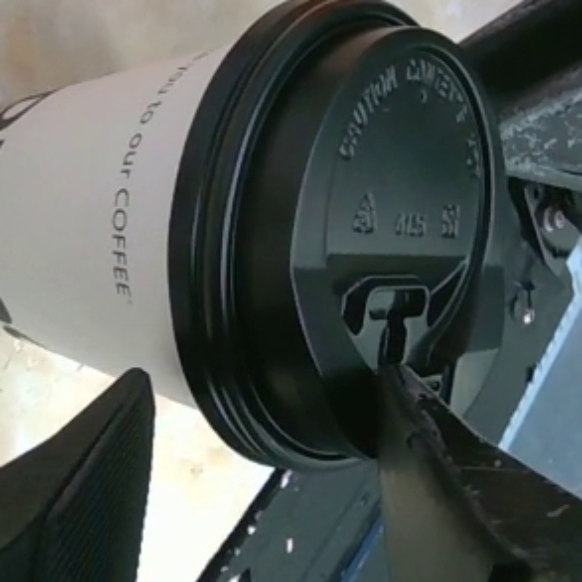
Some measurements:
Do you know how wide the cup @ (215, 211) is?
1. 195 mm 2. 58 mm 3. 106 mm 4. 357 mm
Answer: 3.
